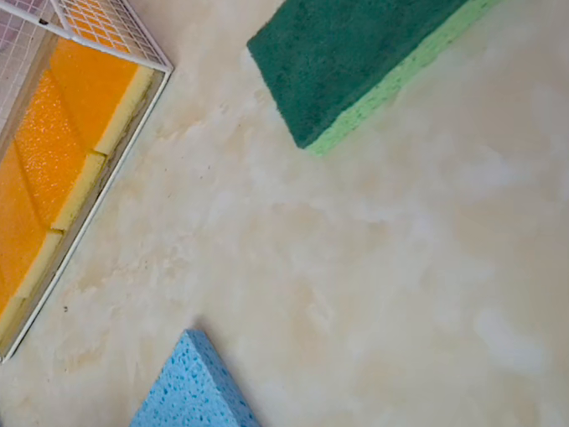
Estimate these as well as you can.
how far away is the surface at <424, 293> from the camera in this shot
In inches, please.
9.8 inches

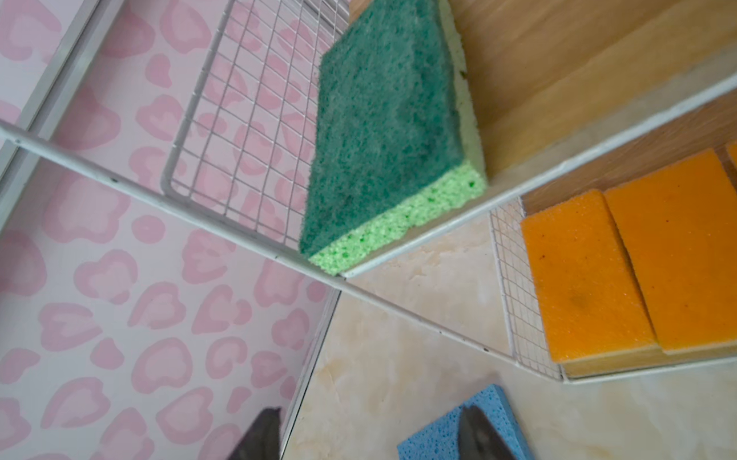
how far away is the surface at <625, 121> from the camera in this shot
In inches, please.
3.6 inches

